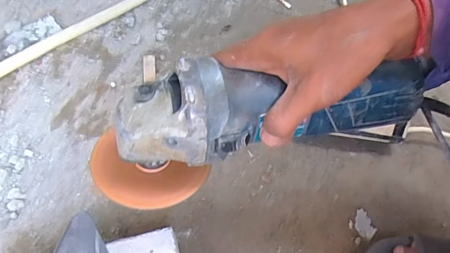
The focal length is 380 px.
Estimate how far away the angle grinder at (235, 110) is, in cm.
30.5
